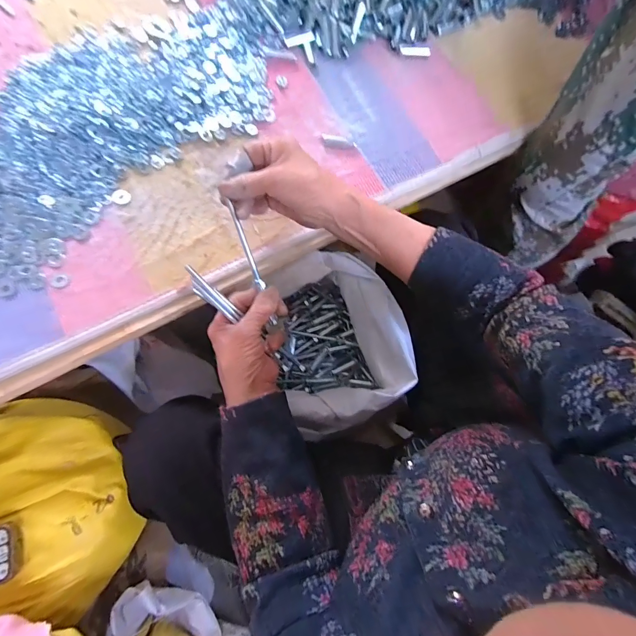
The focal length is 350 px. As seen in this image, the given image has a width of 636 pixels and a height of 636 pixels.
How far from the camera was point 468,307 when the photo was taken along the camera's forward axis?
13.73 inches

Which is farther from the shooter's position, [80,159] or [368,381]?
[368,381]

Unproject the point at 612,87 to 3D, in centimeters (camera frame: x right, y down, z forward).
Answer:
(33.4, -26.2, 39.8)

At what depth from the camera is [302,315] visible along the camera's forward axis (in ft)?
2.03

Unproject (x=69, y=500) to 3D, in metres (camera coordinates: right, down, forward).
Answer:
(-0.293, 0.215, 0.412)

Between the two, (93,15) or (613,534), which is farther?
(93,15)

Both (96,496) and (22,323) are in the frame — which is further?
(96,496)

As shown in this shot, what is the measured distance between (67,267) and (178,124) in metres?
0.22

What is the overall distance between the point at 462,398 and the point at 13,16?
0.83 meters

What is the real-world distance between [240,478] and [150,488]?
4.37 inches

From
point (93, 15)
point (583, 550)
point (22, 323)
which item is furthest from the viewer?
point (93, 15)

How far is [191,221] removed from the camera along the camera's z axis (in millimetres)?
422

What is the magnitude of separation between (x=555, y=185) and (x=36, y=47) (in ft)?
2.39

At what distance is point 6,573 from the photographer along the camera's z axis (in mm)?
369

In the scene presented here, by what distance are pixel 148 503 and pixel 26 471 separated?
0.545 feet

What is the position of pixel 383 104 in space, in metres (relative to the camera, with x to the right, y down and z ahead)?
(0.088, -0.289, 0.473)

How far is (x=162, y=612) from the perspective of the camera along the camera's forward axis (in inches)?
18.35

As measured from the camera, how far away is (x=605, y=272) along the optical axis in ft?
2.06

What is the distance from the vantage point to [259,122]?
0.46 metres

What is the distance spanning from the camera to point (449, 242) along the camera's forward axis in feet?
1.13

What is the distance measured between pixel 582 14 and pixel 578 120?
24.5cm

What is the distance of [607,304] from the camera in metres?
0.62

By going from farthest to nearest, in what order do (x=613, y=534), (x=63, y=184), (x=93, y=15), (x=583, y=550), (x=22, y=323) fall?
(x=93, y=15) → (x=63, y=184) → (x=22, y=323) → (x=583, y=550) → (x=613, y=534)
